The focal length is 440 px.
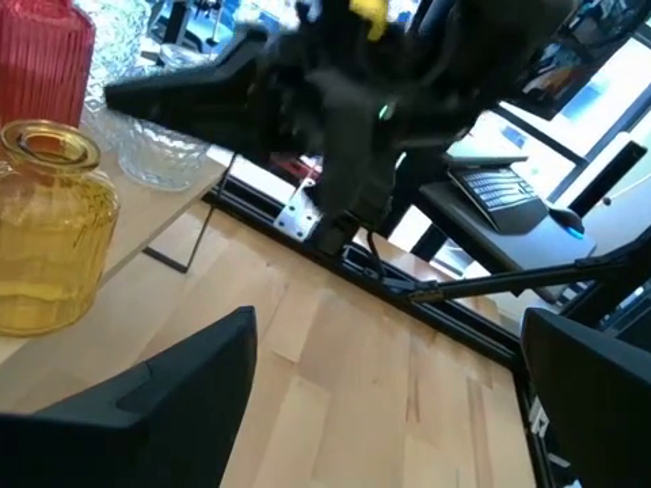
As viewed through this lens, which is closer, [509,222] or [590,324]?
[590,324]

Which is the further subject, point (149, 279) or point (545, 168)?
point (545, 168)

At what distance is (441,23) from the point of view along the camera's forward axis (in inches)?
8.90

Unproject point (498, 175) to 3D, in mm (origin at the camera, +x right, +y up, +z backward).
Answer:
(489, 193, -1216)

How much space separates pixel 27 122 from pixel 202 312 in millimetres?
304

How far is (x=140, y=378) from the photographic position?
6.9 centimetres

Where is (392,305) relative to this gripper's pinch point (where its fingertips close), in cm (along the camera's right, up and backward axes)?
(8.5, -7.2, -54.3)

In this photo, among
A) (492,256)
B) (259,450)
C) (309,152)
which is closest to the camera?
(309,152)

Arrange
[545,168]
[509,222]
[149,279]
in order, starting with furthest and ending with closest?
[545,168], [509,222], [149,279]

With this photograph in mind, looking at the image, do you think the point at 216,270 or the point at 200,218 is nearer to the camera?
the point at 216,270

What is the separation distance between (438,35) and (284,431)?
354mm

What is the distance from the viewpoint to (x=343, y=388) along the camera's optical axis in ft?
1.60

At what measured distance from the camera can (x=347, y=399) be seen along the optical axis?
1.568 ft

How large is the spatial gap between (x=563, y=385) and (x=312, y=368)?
16.64 inches

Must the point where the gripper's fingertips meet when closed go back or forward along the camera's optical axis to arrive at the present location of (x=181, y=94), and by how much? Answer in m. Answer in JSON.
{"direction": "forward", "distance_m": 0.107}

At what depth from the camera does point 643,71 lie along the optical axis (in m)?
2.96

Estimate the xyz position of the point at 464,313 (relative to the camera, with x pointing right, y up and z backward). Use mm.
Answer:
(224, -113, -695)

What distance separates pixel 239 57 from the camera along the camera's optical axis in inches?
9.43

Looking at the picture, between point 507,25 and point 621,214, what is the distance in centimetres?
340.9

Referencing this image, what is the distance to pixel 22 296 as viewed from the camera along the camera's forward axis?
8.22 inches

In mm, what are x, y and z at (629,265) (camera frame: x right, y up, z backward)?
(405, -28, -559)

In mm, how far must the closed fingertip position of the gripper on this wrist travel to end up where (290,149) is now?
137

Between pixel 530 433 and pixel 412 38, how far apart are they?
1.833ft

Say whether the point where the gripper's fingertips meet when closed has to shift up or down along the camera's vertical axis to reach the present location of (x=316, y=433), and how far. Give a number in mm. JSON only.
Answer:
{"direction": "down", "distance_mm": 165}

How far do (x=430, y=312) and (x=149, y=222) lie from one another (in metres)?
0.46

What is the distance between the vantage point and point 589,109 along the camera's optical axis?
316.1 cm

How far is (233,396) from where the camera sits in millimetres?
90
